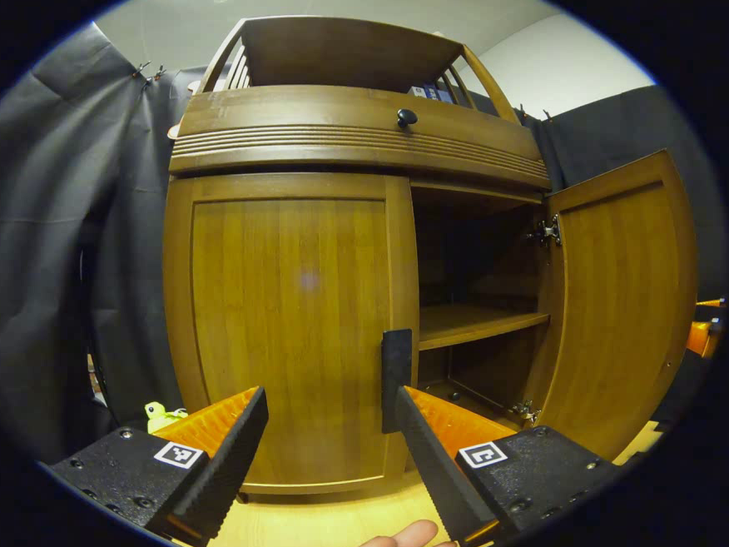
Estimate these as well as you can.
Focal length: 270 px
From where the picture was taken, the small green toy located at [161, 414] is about twenty-six centimetres away.
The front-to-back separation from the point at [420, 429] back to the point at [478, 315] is thirty-five centimetres.
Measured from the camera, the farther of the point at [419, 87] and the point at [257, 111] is the point at [419, 87].
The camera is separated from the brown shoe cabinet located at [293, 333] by twenty-four centimetres.
